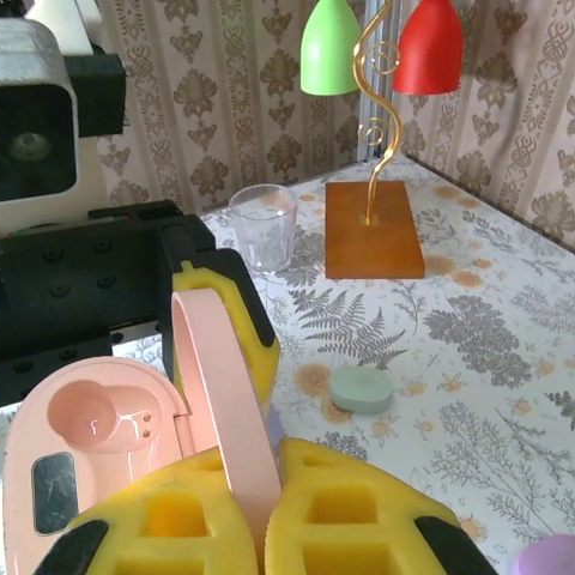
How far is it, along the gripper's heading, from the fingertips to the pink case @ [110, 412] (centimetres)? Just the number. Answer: 2.5
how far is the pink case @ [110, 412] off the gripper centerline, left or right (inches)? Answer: left: 1.5
